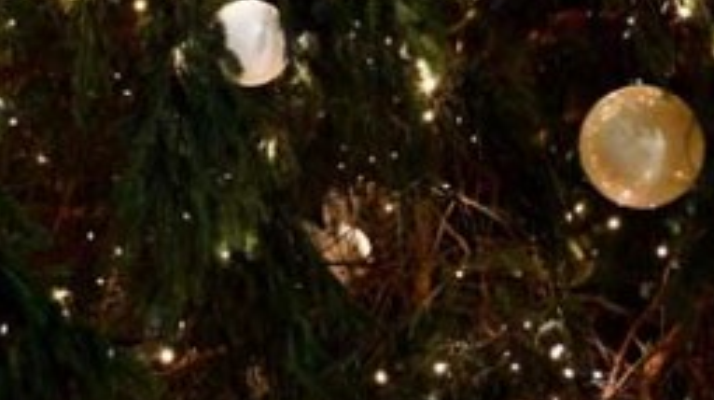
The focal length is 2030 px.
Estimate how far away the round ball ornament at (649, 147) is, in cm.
366.8
